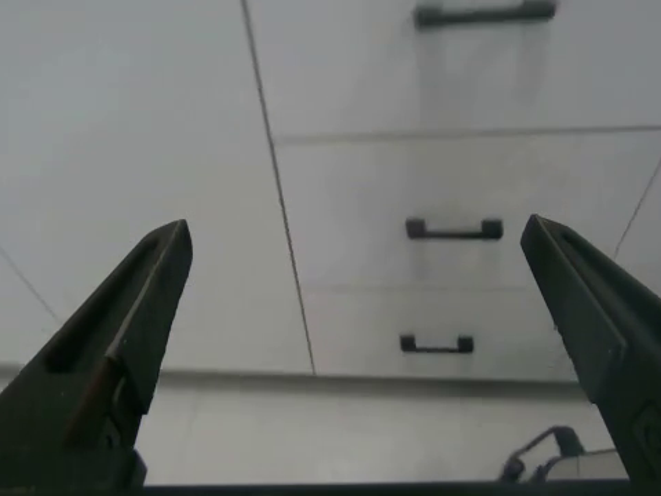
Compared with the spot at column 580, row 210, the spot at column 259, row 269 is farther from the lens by 3.8 inches.
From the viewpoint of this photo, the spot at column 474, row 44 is 14.3 inches away.
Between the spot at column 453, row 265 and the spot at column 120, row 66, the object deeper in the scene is the spot at column 453, row 265.
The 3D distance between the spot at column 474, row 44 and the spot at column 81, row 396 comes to 15.0 inches.
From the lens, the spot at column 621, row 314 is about 3.7 inches away.
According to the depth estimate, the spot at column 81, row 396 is 2.9 inches from the camera.
